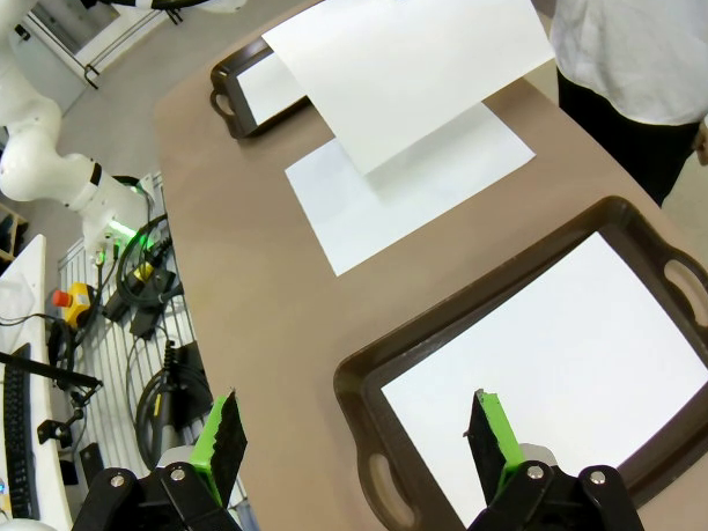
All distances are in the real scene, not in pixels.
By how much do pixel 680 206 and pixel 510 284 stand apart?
4.031ft

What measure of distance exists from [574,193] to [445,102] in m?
0.19

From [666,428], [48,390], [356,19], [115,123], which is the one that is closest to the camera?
[666,428]

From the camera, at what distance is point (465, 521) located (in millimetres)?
344

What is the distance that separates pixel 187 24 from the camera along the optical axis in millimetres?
3103

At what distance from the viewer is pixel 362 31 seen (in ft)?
1.30

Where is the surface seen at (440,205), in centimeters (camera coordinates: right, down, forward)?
(10.6, -7.4, 50.5)

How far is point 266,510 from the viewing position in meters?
0.42

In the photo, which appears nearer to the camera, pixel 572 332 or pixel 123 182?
pixel 572 332

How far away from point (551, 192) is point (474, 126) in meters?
0.15

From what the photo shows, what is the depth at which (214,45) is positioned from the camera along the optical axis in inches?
105.70

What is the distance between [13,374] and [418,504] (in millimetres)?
1046

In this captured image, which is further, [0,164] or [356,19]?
[0,164]

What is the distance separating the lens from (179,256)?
62.8 centimetres

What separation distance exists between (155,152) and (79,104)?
205.4 cm

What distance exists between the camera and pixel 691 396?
12.13 inches

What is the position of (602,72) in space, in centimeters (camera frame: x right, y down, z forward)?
(40.5, -31.9, 54.6)

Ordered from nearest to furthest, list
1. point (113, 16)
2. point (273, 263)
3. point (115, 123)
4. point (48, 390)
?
point (273, 263), point (48, 390), point (115, 123), point (113, 16)

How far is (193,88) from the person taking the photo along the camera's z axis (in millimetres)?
841

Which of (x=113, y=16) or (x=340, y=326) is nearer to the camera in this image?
(x=340, y=326)

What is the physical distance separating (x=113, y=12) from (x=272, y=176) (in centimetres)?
412.0

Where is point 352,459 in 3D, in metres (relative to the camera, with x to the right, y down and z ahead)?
(-0.002, 0.208, 0.414)

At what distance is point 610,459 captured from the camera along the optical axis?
12.53 inches
